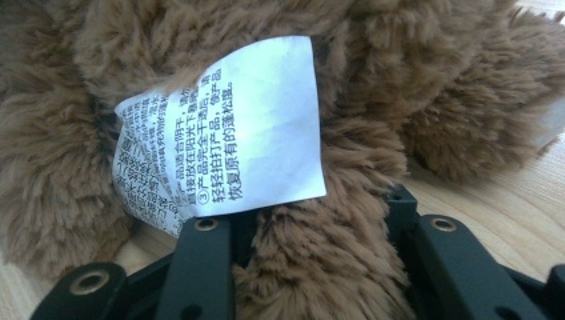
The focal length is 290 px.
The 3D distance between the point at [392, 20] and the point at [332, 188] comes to 4 centimetres.
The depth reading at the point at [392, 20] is 7 centimetres.
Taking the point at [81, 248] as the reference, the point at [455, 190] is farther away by 4 centimetres.
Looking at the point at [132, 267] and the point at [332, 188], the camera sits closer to the point at [332, 188].
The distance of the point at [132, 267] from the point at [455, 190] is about 15 centimetres.
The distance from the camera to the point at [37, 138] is 9 centimetres.
